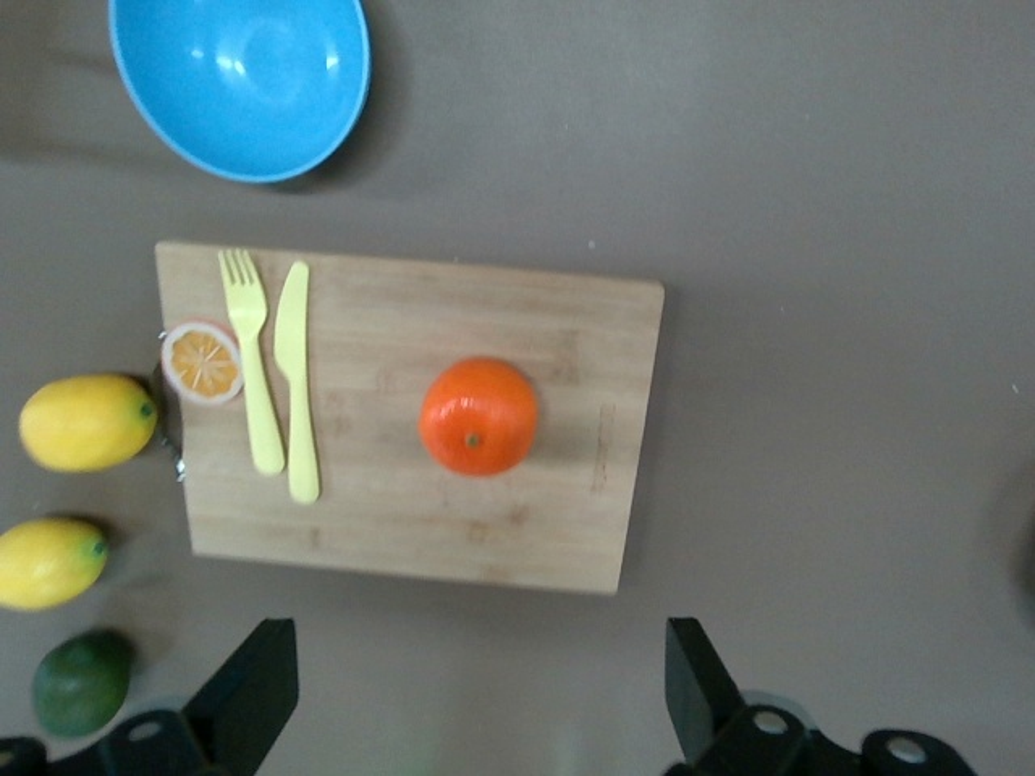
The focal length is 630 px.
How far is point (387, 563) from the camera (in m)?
0.478
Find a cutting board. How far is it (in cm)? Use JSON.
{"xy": [544, 524], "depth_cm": 46.1}
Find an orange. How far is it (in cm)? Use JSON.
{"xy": [479, 413], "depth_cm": 37.5}
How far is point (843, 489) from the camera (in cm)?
45.7
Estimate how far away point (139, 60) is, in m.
0.333
